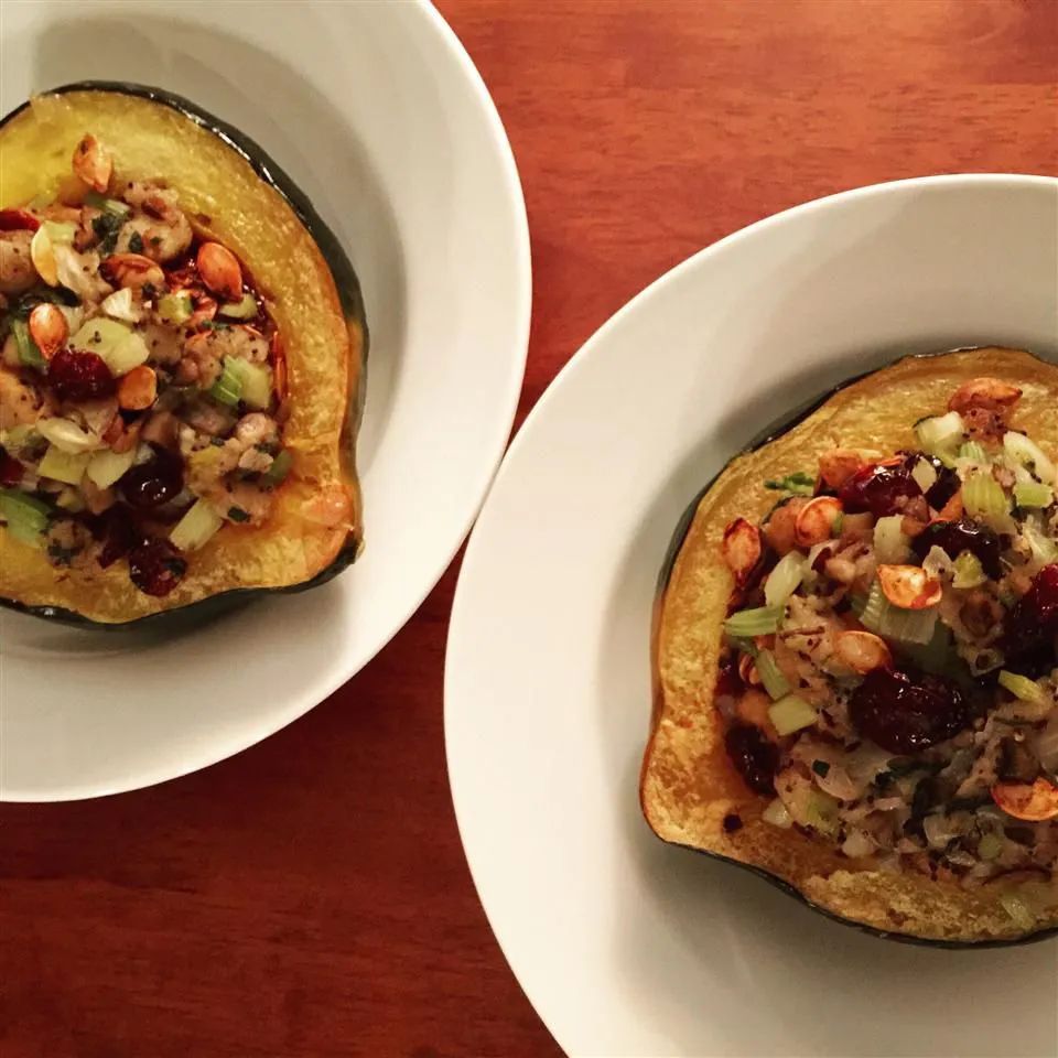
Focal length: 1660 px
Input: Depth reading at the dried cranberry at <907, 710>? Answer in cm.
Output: 26.9
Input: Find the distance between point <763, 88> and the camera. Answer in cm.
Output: 32.0
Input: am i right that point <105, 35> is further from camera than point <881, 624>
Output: yep
